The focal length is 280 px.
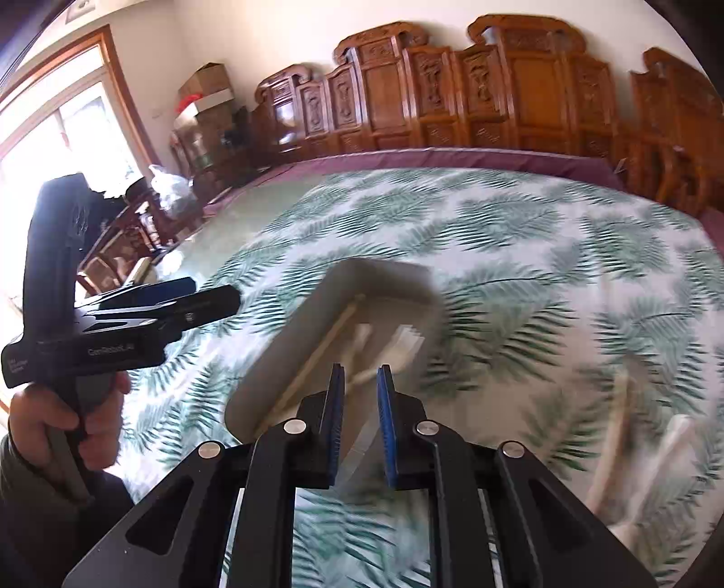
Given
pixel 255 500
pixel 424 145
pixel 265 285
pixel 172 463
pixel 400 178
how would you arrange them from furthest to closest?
pixel 424 145 > pixel 400 178 > pixel 265 285 > pixel 172 463 > pixel 255 500

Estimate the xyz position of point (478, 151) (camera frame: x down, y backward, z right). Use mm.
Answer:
(-604, -902, 461)

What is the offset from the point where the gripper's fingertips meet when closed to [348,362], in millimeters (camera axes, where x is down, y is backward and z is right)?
(18, -131, -12)

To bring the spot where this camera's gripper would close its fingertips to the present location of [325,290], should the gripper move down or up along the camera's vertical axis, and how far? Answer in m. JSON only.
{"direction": "up", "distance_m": 0.051}

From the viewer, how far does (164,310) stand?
0.113 m

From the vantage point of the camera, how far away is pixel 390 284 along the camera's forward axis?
28.9cm

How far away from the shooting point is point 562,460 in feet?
0.463

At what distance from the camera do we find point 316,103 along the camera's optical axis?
1.245 m

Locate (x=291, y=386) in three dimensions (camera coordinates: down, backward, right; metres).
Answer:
(0.078, -0.254, -0.066)

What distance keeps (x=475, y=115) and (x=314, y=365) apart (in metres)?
1.172

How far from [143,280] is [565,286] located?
0.796 m

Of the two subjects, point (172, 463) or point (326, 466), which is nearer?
point (326, 466)

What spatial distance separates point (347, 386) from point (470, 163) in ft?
2.981

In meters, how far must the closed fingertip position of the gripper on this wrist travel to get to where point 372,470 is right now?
0.094

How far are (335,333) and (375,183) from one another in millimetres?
415

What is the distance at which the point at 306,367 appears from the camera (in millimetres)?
267

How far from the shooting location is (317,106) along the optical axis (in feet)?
4.118

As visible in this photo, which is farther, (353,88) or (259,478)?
(353,88)

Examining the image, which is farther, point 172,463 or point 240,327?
point 240,327

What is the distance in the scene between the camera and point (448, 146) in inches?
40.78

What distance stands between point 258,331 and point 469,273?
265 mm

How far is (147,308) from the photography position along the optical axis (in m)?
0.111

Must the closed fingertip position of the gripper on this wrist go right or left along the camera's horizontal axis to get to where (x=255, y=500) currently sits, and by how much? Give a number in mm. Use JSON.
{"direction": "left", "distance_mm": 25}

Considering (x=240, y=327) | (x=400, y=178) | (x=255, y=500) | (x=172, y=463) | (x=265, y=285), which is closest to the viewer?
(x=255, y=500)

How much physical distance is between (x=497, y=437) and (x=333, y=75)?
162.2cm

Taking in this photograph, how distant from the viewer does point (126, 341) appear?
0.307 feet

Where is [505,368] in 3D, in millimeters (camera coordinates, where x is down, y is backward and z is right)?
(54, -212, 124)
